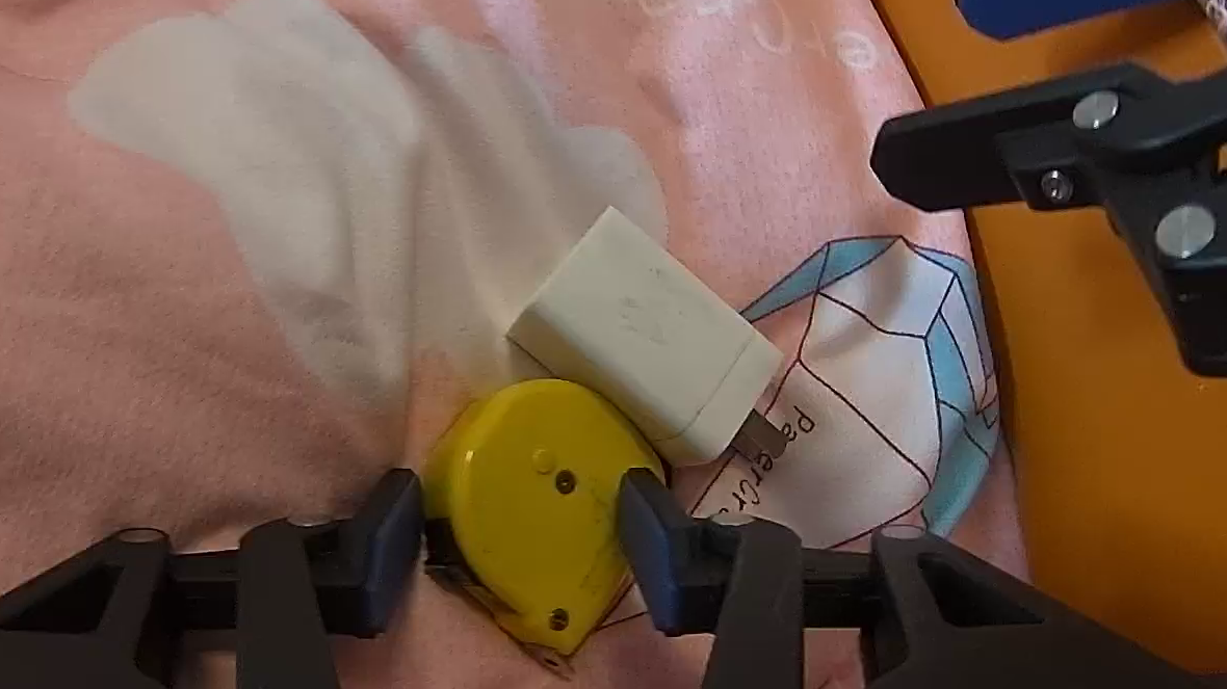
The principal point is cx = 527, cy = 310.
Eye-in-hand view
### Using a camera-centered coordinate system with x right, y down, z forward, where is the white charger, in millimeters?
29, 6, 171

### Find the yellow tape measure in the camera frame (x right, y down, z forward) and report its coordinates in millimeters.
3, 38, 143

